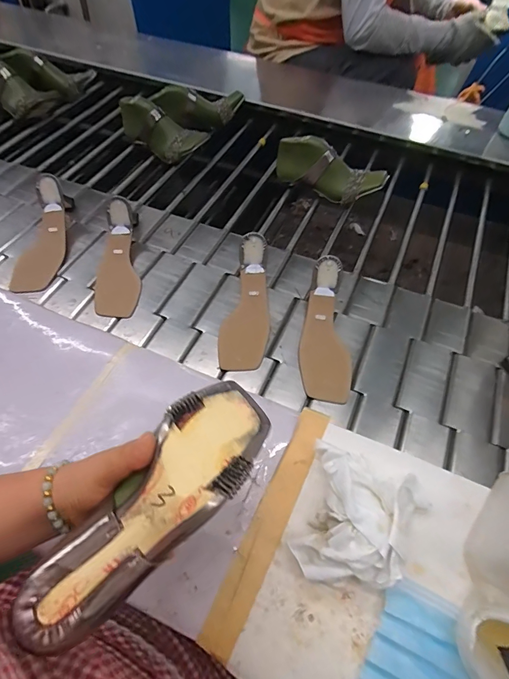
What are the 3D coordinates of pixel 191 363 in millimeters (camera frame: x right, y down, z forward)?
(-92, 35, 551)

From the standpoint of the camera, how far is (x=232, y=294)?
2.014 feet

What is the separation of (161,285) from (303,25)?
93.7 centimetres

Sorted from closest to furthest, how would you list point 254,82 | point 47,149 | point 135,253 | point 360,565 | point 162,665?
1. point 360,565
2. point 162,665
3. point 135,253
4. point 47,149
5. point 254,82

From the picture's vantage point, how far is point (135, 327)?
0.58m

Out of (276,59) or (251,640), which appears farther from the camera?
(276,59)

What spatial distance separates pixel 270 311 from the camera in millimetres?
608

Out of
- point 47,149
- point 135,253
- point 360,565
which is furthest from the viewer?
point 47,149

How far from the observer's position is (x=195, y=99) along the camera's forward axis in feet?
2.82

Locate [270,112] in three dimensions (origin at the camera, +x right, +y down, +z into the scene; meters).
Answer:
(0.040, -0.547, 0.907)

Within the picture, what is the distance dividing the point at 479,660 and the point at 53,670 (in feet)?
1.10

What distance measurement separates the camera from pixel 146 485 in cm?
26.6

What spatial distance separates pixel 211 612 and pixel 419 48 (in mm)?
1308

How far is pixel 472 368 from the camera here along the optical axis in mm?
562

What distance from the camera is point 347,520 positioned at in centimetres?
34.6

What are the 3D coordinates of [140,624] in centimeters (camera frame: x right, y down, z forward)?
(-12.4, 31.1, 41.1)

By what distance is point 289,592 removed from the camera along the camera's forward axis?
1.172 feet

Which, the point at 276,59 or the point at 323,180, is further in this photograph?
the point at 276,59

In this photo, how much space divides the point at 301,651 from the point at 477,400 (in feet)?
1.26

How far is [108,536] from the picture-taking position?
0.850 ft

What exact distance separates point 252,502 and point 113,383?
236mm

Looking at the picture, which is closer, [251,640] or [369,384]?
[251,640]

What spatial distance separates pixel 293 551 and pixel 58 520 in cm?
20.8
